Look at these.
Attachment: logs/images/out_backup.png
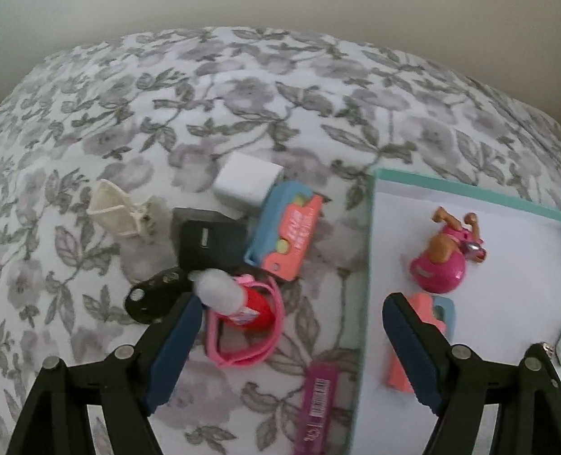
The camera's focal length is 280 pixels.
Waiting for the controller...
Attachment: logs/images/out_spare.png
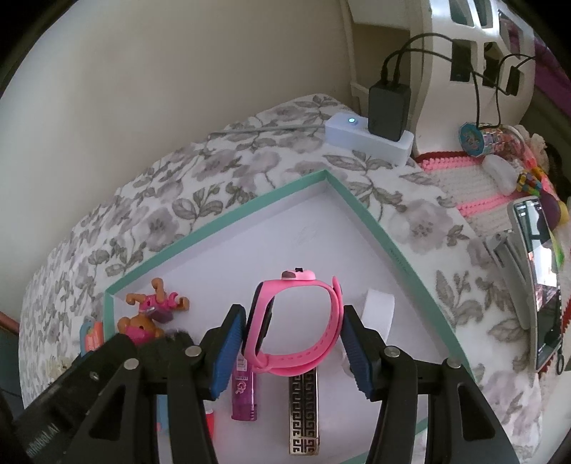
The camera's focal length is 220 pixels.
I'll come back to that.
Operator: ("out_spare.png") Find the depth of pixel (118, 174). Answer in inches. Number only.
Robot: 14.9
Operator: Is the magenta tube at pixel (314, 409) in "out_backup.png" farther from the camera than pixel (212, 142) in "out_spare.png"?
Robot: no
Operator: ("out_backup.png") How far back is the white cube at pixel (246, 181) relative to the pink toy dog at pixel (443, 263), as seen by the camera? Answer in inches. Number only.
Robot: 1.8
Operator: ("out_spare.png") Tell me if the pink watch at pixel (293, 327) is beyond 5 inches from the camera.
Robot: yes
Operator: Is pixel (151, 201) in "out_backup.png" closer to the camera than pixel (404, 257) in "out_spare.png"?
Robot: no
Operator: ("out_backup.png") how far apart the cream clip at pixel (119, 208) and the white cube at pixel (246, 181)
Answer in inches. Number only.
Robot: 3.9
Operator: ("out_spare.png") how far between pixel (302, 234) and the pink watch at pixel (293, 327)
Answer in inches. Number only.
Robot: 3.4
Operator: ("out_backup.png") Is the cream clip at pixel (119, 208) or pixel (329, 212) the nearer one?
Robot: cream clip at pixel (119, 208)
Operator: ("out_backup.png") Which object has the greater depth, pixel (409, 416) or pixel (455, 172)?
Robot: pixel (455, 172)
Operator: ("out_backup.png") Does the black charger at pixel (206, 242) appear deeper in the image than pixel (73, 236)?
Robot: no
